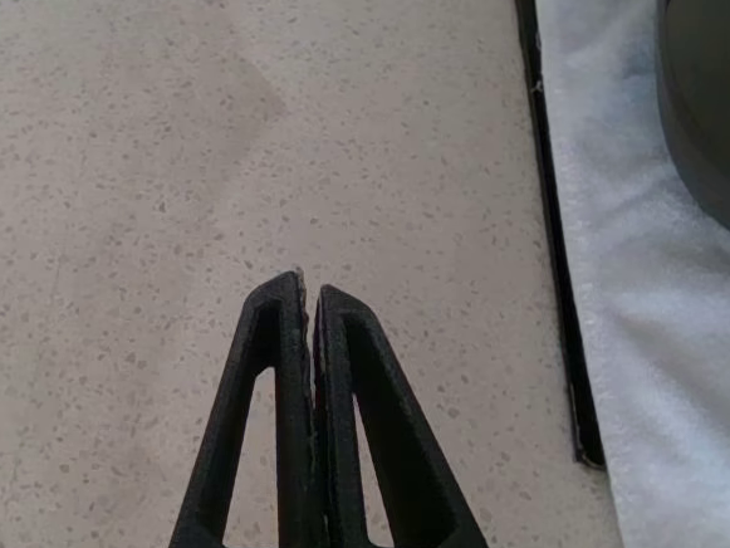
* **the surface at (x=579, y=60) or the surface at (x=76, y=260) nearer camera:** The surface at (x=76, y=260)
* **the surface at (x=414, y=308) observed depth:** 35 centimeters
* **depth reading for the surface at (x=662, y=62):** 36 centimeters
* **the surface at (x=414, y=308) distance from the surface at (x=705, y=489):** 13 centimeters
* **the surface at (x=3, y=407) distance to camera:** 29 centimeters
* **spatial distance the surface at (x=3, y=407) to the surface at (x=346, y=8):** 28 centimeters
